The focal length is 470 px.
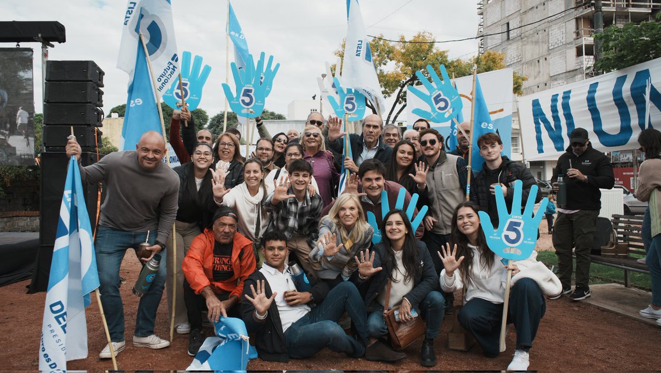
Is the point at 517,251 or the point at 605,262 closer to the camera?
the point at 517,251

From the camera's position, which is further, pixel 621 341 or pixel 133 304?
pixel 133 304

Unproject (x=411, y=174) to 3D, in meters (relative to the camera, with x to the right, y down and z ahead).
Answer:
(0.82, -0.13, 4.76)

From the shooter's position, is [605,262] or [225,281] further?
[605,262]

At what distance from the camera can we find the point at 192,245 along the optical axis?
13.5 ft

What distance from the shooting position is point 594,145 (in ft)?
23.0

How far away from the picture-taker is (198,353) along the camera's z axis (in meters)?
3.61

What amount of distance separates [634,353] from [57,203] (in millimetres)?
6840

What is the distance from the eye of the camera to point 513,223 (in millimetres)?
3713

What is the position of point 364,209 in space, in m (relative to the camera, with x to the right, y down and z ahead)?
(0.33, 0.22, 4.50)

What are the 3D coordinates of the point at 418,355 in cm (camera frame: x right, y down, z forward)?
(73, 140, 390)

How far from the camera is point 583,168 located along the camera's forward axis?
5344mm

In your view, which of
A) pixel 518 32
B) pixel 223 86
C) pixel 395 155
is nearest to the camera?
pixel 395 155

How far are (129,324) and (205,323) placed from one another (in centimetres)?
83

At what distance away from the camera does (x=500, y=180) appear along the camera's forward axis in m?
4.51

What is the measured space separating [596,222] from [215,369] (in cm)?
451

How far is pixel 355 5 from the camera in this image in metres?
5.88

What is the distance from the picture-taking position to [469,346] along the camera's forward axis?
402cm

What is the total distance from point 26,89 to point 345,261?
5826 millimetres

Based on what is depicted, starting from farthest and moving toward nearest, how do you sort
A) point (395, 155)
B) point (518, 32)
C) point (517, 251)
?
point (518, 32) → point (395, 155) → point (517, 251)

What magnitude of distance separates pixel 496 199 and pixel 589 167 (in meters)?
1.95

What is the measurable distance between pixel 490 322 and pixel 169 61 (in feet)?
12.8

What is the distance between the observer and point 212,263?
4117mm
